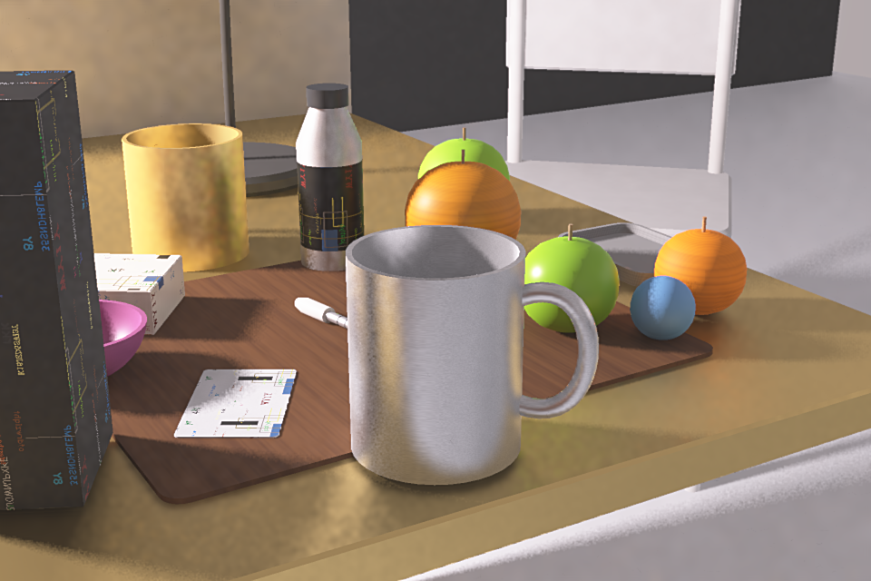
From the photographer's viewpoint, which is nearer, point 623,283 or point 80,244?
point 80,244

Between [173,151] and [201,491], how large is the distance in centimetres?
34.8

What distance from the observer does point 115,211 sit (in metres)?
1.014

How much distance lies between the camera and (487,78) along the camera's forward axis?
15.874 ft

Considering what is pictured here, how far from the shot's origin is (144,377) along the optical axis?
0.675m

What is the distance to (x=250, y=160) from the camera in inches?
43.81

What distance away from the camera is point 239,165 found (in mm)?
867

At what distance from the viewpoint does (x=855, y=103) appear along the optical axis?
5.231 meters

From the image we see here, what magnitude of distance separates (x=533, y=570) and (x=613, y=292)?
112.4 cm

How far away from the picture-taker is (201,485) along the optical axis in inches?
21.90

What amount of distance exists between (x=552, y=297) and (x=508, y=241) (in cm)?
4.2

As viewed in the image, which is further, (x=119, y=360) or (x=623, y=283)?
(x=623, y=283)

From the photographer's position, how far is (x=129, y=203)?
86.8cm

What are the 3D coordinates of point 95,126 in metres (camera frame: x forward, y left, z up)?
(1.292, 0.375, 0.181)

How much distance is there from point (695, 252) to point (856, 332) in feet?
0.375

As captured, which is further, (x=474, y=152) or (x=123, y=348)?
(x=474, y=152)

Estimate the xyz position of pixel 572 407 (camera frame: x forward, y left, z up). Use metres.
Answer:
(0.572, -0.067, -0.057)
